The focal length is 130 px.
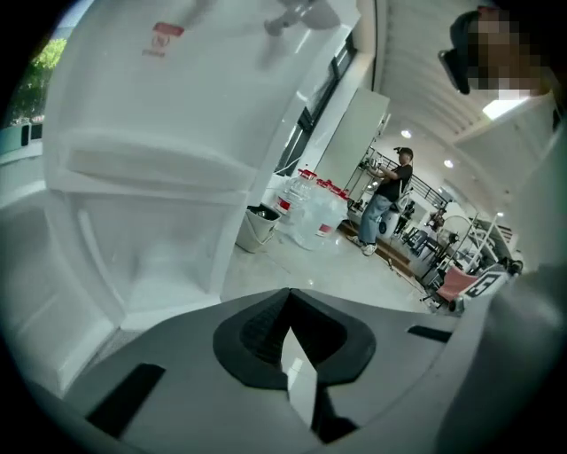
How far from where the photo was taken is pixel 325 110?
50.41 inches

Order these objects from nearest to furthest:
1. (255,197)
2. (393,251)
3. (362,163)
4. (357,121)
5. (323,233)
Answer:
(255,197) → (323,233) → (357,121) → (362,163) → (393,251)

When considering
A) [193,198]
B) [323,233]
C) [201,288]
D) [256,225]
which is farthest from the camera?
[323,233]

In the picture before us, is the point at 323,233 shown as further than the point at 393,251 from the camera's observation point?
No

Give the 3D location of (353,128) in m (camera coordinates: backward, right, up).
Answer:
(-1.235, 0.767, 1.120)

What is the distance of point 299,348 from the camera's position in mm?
380

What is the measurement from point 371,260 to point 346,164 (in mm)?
1191

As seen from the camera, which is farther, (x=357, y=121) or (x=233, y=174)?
(x=357, y=121)

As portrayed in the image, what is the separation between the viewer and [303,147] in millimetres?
1499

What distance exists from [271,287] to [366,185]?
1705 mm

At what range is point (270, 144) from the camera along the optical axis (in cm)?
16.7

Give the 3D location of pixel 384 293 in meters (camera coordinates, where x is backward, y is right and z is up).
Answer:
(-0.912, 0.829, -0.568)

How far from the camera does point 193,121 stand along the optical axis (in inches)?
4.44

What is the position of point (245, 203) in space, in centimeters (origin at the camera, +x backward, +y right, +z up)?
(-19.8, -6.1, 3.4)

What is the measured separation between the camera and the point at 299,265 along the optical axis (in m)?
0.790

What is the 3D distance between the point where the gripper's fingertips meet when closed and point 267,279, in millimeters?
531

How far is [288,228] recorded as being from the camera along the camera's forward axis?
1041 mm

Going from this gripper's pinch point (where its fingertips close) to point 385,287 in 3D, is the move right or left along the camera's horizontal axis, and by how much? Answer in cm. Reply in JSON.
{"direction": "right", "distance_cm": 91.7}

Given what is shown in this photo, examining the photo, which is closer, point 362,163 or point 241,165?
point 241,165

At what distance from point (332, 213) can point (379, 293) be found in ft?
2.522

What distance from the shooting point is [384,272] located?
1.312 meters

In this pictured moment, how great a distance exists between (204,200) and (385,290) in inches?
55.91

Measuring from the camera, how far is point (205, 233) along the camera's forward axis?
248mm

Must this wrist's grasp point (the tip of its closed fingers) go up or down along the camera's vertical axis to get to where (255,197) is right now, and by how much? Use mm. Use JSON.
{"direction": "up", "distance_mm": 98}

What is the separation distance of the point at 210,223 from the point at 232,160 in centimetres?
13.9

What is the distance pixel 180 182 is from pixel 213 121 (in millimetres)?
86

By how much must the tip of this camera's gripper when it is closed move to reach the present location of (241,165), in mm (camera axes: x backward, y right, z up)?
(-46, -64, 130)
